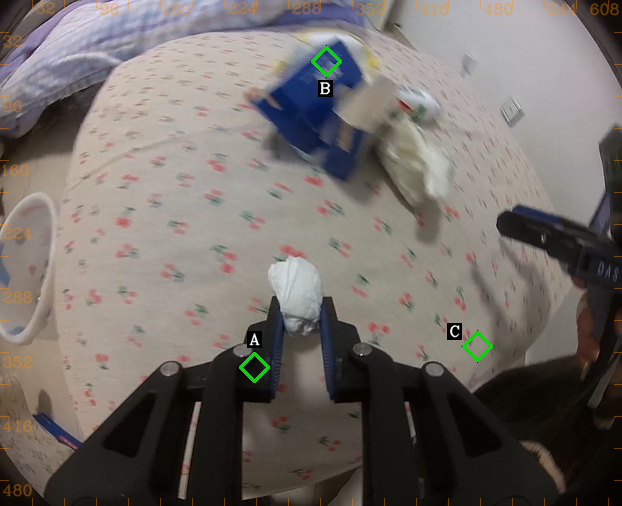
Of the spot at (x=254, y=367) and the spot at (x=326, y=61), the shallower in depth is the spot at (x=254, y=367).
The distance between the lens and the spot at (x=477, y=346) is 14.4 centimeters.
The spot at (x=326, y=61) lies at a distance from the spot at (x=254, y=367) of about 20.1 centimeters.
